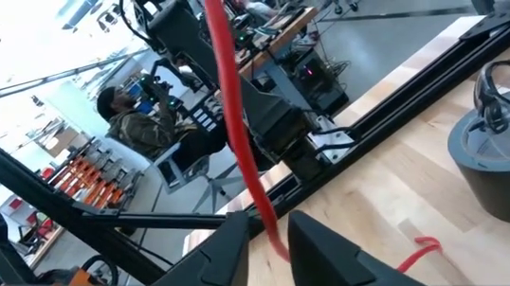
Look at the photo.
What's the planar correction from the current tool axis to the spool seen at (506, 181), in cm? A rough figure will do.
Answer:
It's 20 cm right and 4 cm down.
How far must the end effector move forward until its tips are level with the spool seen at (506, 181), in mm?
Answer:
128 mm ahead.
